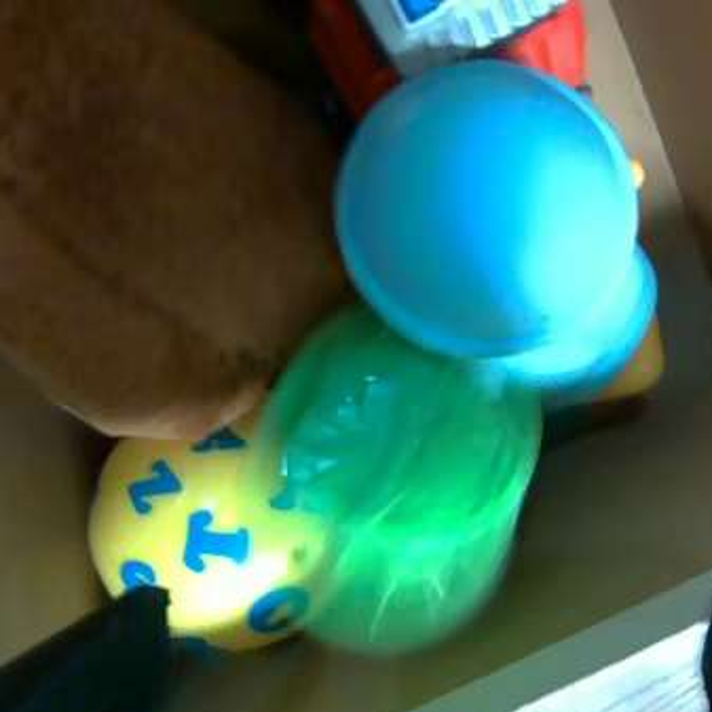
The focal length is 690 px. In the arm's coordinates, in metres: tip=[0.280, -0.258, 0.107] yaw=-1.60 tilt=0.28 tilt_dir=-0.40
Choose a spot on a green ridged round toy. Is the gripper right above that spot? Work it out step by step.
Green ridged round toy: at (402, 432)
Spot straight below the gripper: (404, 530)
Gap right in the image ≈ -0.001 m
Gap up in the image ≈ 0.018 m
Image right, in the arm's axes = (cos(yaw), sin(yaw)) = (cos(-1.60), sin(-1.60)) = (-0.029, -1.000)
Image up, in the arm's axes = (-sin(yaw), cos(yaw)) = (1.000, -0.029)
Move = gap right * image right + gap up * image up = -0.001 * (-0.029, -1.000) + 0.018 * (1.000, -0.029) = (0.018, 0.000) m
Goal = tip + move = (0.280, -0.258) + (0.018, 0.000) = (0.298, -0.258) m
Distance to move = sqrt(0.018^2 + 0.000^2) = 0.018 m
Lined up (within 0.02 m)? 0.018 < 0.02, so yes
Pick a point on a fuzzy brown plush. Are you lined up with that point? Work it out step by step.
Fuzzy brown plush: at (96, 161)
Spot straight below the gripper: (404, 530)
Gap right in the image ≈ -0.051 m
Gap up in the image ≈ 0.065 m
Image right, in the arm's axes = (cos(yaw), sin(yaw)) = (cos(-1.60), sin(-1.60)) = (-0.029, -1.000)
Image up, in the arm's axes = (-sin(yaw), cos(yaw)) = (1.000, -0.029)
Move = gap right * image right + gap up * image up = -0.051 * (-0.029, -1.000) + 0.065 * (1.000, -0.029) = (0.066, 0.049) m
Goal = tip + move = (0.280, -0.258) + (0.066, 0.049) = (0.346, -0.209) m
Distance to move = sqrt(0.066^2 + 0.049^2) = 0.082 m
Lined up (within 0.02 m)? 0.082 >= 0.02, so no
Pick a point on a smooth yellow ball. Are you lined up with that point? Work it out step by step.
Smooth yellow ball: at (191, 535)
Spot straight below the gripper: (404, 530)
Gap right in the image ≈ -0.043 m
Gap up in the image ≈ -0.008 m
Image right, in the arm's axes = (cos(yaw), sin(yaw)) = (cos(-1.60), sin(-1.60)) = (-0.029, -1.000)
Image up, in the arm's axes = (-sin(yaw), cos(yaw)) = (1.000, -0.029)
Move = gap right * image right + gap up * image up = -0.043 * (-0.029, -1.000) + (-0.008) * (1.000, -0.029) = (-0.007, 0.043) m
Goal = tip + move = (0.280, -0.258) + (-0.007, 0.043) = (0.273, -0.215) m
Distance to move = sqrt((-0.007)^2 + 0.043^2) = 0.044 m
Lined up (within 0.02 m)? 0.044 >= 0.02, so no
